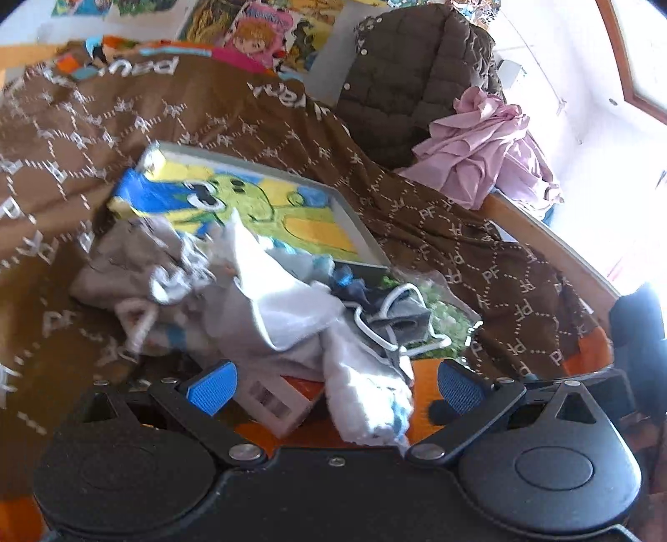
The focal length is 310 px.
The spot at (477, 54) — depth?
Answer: 68.7 cm
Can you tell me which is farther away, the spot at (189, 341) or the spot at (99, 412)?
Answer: the spot at (189, 341)
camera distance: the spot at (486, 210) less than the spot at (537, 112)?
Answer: yes
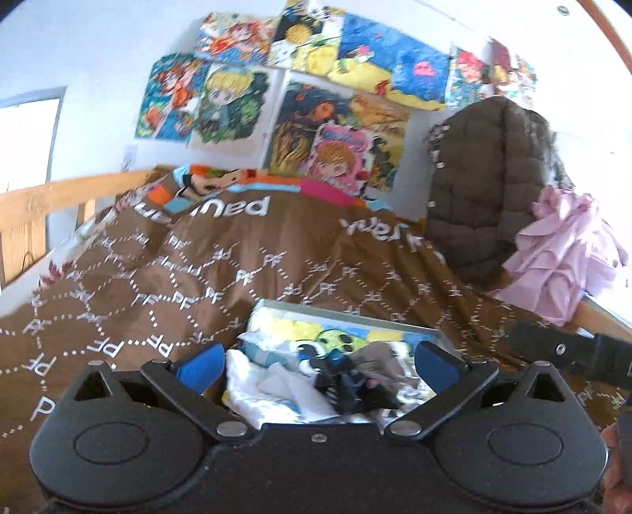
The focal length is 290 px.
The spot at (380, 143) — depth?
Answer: 110.5 cm
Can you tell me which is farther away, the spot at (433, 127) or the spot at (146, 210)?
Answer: the spot at (433, 127)
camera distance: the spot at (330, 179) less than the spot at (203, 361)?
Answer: no
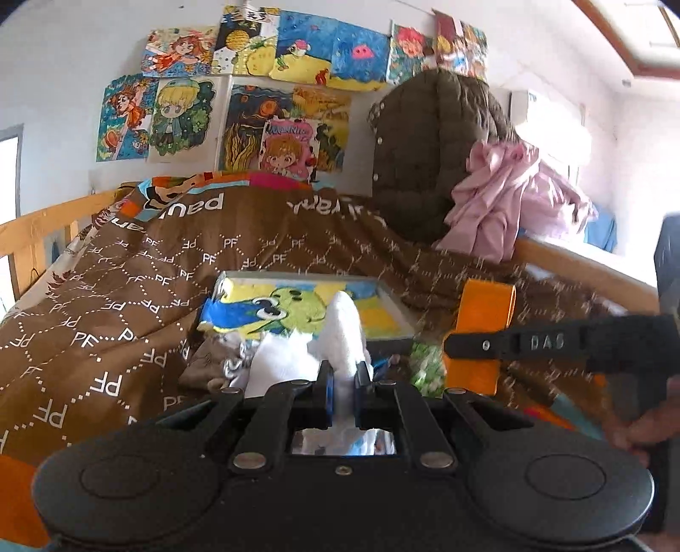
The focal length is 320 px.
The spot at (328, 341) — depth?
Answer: 14.4 cm
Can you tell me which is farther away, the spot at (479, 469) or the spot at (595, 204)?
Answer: the spot at (595, 204)
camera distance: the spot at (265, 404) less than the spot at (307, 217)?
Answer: yes
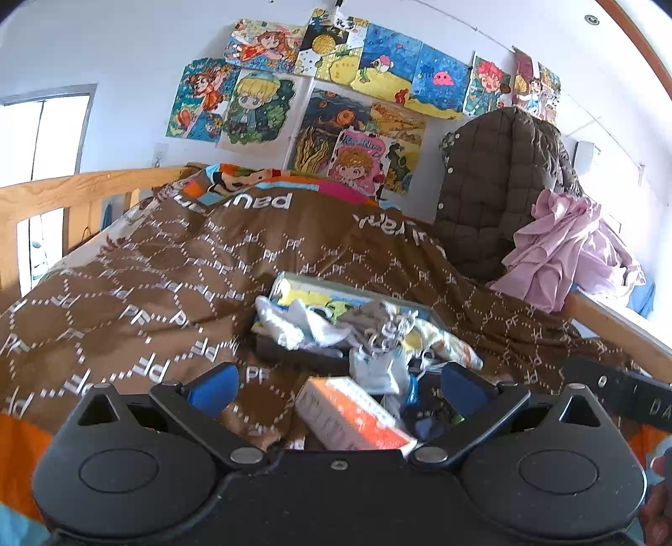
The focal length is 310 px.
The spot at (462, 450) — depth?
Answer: 6.0 cm
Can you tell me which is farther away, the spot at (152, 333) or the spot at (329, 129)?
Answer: the spot at (329, 129)
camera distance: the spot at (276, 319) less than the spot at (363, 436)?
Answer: no
